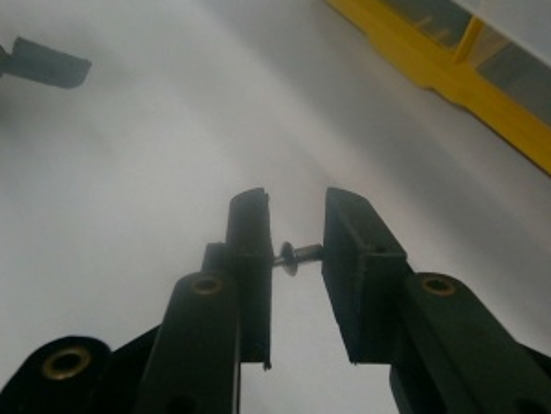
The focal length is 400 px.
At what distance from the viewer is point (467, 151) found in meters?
0.251

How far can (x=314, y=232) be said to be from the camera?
0.763ft

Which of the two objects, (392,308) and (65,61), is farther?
(65,61)

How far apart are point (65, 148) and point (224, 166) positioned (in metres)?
0.113

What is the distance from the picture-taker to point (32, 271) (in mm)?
228

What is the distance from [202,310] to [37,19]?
364mm

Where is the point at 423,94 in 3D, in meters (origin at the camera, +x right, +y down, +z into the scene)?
(0.099, -0.075, 0.272)

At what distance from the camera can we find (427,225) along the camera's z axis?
0.231 metres

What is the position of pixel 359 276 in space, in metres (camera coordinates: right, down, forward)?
(0.016, 0.013, 0.077)

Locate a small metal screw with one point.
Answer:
(298,254)

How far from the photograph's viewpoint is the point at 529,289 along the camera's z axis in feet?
0.700

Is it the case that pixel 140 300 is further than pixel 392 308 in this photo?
Yes

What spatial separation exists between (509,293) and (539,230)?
1.66 inches

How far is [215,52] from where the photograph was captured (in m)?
0.299

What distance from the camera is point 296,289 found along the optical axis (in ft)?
0.716

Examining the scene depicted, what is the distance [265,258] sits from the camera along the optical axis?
78 mm

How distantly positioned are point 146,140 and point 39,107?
90mm

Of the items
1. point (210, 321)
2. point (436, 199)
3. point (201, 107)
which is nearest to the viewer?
point (210, 321)
